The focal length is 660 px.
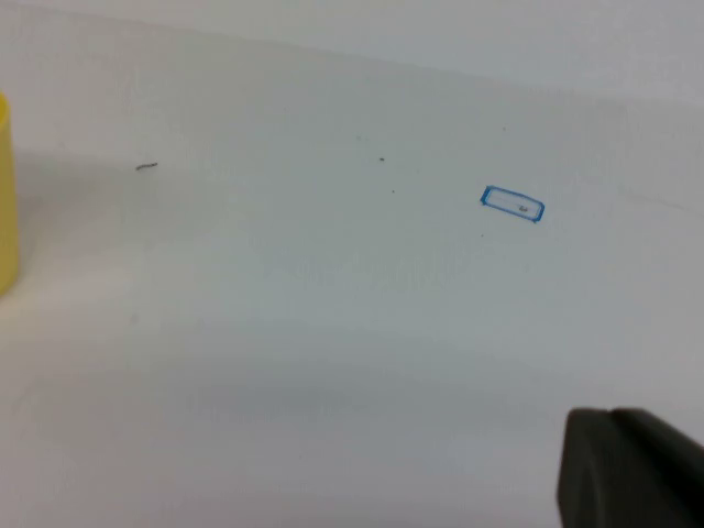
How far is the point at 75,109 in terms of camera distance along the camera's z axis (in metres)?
0.42

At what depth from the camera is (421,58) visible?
0.54 meters

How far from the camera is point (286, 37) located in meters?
0.53

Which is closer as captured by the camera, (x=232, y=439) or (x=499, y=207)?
(x=232, y=439)

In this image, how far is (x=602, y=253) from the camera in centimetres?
40.3

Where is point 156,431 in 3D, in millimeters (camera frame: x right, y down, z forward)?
(-75, 65, 270)

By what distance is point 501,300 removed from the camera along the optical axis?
35.9 centimetres

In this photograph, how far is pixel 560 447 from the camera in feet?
0.98

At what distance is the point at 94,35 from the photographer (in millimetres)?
492

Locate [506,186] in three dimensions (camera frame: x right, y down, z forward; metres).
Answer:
(0.107, -0.056, 0.438)

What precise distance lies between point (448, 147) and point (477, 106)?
0.227ft

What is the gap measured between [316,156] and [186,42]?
6.40 inches

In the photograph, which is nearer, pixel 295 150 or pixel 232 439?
pixel 232 439

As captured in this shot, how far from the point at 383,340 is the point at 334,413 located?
0.164 ft

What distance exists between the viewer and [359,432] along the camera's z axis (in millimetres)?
286

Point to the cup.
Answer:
[6, 198]
